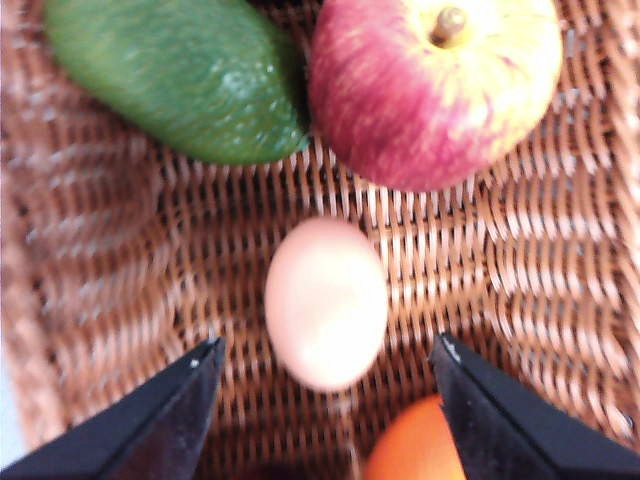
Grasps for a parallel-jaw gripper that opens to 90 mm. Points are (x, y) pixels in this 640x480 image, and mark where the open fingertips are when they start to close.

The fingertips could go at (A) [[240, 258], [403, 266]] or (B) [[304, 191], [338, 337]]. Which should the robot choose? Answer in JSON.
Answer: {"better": "A", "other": "finger_hits_object"}

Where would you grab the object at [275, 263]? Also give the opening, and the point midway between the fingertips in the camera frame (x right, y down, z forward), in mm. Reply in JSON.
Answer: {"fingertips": [[237, 297], [404, 288]], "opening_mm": 64, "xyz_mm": [-4, 21, 175]}

